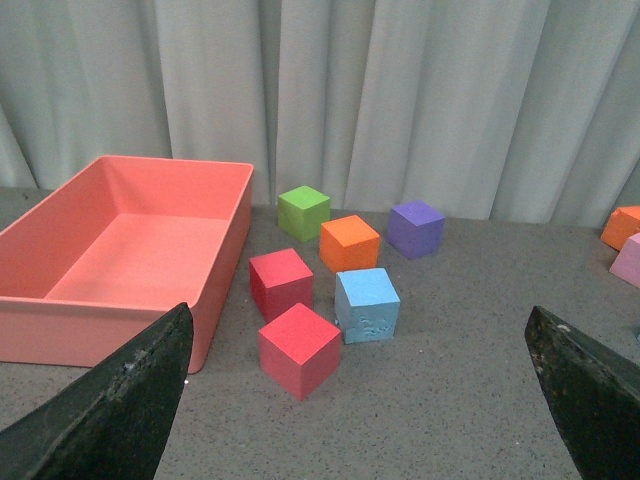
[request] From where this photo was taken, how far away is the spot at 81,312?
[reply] About 356 millimetres.
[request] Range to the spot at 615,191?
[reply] 686 millimetres from the camera.
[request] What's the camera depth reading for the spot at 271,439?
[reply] Estimated at 361 millimetres.
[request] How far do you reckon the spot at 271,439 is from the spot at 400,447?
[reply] They're about 117 millimetres apart.
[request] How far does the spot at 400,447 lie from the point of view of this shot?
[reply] Approximately 361 millimetres.
